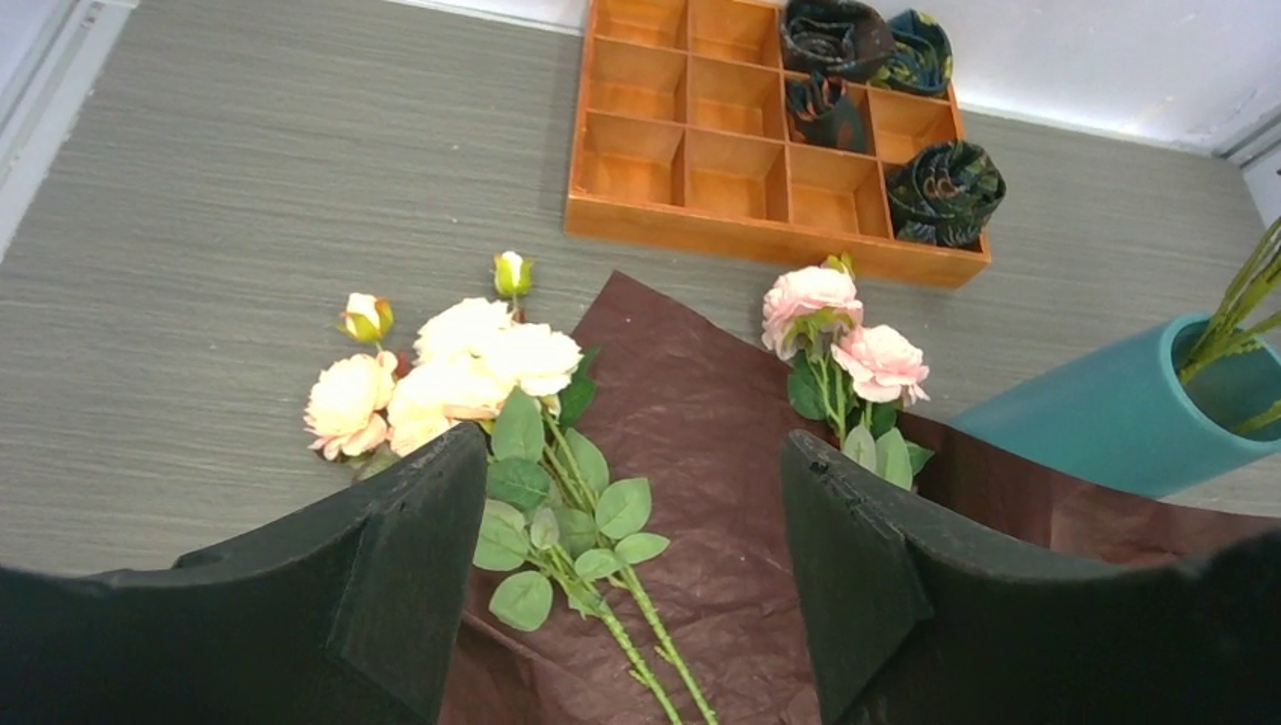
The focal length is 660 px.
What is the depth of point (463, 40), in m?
0.581
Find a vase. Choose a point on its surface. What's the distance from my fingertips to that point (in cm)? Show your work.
Where the fingertips would meet: at (629, 445), depth ~ 14.9 cm
Vase: at (1105, 419), depth ~ 32.3 cm
Forward = object depth - fingertip depth = 32.3 - 14.9 = 17.4 cm
Right of the fingertips ~ 23.5 cm
Down from the fingertips ~ 0.8 cm
Straight-line distance = sqrt(forward**2 + right**2 + down**2) = sqrt(17.4**2 + 23.5**2 + 0.8**2) = 29.3 cm
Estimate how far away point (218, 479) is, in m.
0.397
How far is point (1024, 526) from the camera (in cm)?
36.9
